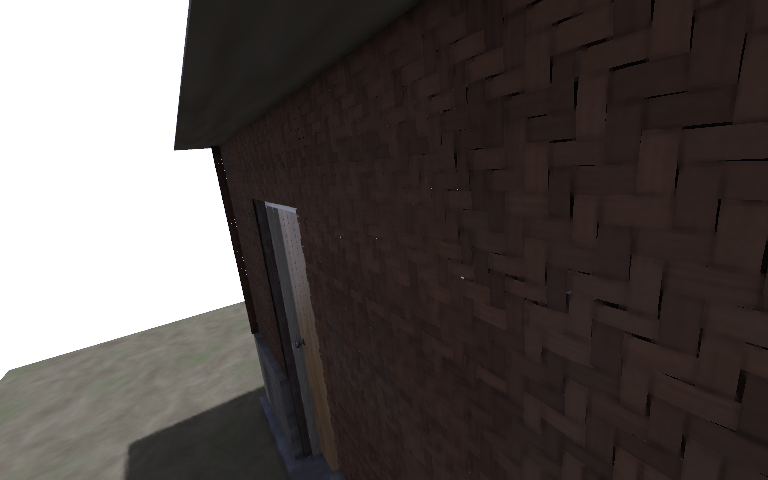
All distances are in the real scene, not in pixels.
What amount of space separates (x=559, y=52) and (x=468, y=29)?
15.1 cm

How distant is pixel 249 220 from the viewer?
2.269 m

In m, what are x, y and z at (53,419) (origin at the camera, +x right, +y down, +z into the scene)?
(-3.483, 1.892, 3.419)

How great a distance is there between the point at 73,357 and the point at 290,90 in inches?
232.33

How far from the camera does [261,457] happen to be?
2.711 m

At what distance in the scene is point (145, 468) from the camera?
2719 millimetres

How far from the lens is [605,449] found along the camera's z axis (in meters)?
0.426

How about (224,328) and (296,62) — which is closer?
(296,62)

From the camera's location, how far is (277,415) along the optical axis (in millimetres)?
2886

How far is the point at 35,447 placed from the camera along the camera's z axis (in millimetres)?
3066

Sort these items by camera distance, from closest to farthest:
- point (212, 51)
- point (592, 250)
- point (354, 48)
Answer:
point (592, 250)
point (212, 51)
point (354, 48)

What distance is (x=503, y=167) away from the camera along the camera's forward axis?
46.7cm

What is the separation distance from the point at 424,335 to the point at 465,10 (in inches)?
23.85

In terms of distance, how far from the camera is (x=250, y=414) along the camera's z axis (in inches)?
126.18

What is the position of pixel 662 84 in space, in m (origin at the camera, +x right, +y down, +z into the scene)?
(0.260, -0.145, 0.303)

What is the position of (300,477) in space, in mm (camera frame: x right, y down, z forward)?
(-616, 1751, 2392)

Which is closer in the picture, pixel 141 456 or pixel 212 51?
pixel 212 51

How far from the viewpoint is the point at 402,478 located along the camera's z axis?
100.9cm

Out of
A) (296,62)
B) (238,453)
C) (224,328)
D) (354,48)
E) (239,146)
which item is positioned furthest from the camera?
(224,328)

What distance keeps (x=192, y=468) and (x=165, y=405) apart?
1.091 m

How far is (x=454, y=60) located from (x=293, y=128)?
2.581ft

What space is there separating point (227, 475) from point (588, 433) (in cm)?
307.9

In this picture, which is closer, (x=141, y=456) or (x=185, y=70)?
(x=185, y=70)
